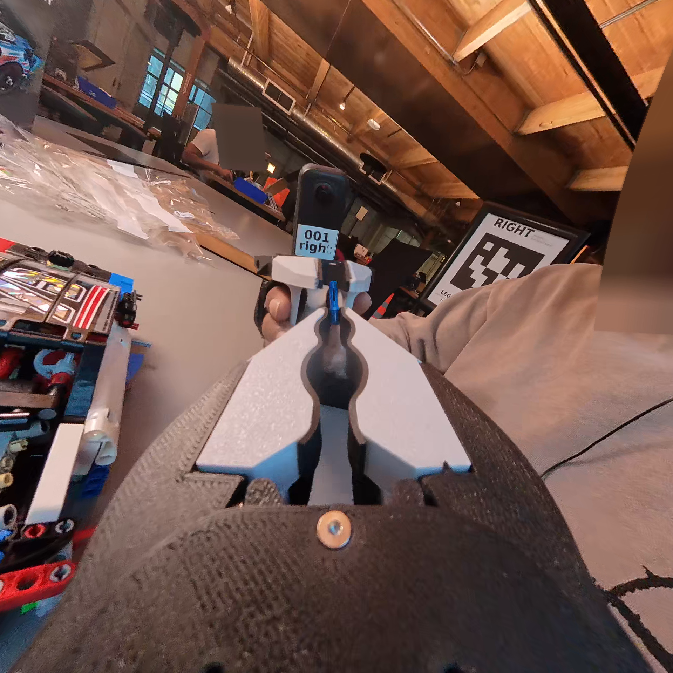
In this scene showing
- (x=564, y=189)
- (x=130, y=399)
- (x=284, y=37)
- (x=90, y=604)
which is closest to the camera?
(x=90, y=604)

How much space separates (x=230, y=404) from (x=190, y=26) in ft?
14.587

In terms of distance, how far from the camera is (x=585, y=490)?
20.5 cm

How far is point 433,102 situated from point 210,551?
4695mm

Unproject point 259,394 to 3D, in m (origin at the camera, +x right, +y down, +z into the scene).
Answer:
(-0.023, 0.017, 0.083)

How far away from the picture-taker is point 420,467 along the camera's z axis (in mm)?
64

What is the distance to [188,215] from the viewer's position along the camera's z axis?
54.9 centimetres

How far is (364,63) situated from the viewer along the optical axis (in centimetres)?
348.8

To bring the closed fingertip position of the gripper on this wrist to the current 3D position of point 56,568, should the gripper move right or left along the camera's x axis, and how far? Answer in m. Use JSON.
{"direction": "left", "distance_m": 0.097}

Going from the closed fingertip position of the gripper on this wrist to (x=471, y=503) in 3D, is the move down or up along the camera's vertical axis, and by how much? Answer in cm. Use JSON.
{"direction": "down", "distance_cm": 4.9}

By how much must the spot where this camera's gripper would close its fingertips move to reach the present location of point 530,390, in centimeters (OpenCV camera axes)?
(18.6, 6.6, 11.9)

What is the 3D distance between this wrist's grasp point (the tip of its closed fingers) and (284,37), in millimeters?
6688

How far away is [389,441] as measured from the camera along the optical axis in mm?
70

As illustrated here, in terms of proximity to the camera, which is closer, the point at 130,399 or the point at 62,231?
the point at 130,399

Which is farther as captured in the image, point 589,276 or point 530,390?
point 589,276

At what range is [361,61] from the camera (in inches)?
137.73

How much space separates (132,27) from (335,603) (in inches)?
274.89

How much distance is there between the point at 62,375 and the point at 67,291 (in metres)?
0.052

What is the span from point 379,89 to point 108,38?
3.744 metres

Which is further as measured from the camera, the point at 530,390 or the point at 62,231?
the point at 62,231

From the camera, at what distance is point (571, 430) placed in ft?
0.749

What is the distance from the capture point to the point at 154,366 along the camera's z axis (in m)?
0.242

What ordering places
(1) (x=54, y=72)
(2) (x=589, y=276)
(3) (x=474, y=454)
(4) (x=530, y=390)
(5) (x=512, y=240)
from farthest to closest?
(1) (x=54, y=72) → (5) (x=512, y=240) → (2) (x=589, y=276) → (4) (x=530, y=390) → (3) (x=474, y=454)

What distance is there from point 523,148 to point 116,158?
4618 millimetres

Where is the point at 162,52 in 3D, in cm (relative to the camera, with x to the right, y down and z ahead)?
(-255.6, -417.8, 414.7)

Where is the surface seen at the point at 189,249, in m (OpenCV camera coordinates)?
(-0.268, -0.159, 0.516)

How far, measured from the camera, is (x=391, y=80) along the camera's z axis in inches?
138.87
